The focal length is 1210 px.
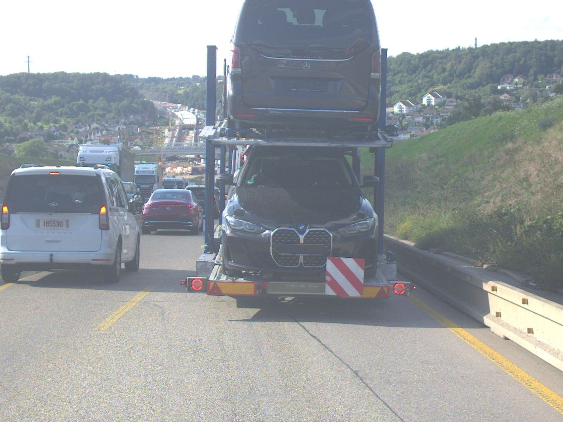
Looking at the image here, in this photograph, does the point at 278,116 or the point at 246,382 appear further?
the point at 278,116

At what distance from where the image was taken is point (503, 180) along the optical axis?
2033 inches

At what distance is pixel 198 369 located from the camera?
9.96 metres

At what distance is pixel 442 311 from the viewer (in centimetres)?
1478

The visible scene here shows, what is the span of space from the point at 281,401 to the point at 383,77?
6161 millimetres

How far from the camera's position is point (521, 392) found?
29.4ft

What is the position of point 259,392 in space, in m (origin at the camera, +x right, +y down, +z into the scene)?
(-0.16, 1.33, 8.90)

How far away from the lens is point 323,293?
1355 cm

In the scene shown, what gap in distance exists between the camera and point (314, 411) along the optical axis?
8185 mm

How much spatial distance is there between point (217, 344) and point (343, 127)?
3.92m

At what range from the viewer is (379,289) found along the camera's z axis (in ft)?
43.6

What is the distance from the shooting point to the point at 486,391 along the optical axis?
901 cm

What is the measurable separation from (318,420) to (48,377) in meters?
2.67

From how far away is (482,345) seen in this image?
38.4 feet

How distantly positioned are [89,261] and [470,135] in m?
61.2

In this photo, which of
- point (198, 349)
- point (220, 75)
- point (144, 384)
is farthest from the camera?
point (220, 75)

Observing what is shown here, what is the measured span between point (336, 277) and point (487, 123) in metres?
62.5

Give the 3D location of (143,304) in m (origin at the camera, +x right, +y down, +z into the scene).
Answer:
(-1.78, 1.19, 15.49)

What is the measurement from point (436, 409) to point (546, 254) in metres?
13.2

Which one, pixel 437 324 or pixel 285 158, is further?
pixel 285 158

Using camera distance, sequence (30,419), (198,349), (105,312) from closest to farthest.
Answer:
(30,419) → (198,349) → (105,312)

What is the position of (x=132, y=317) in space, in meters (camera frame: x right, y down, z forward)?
(-1.73, 1.23, 14.04)

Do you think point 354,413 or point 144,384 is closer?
point 354,413
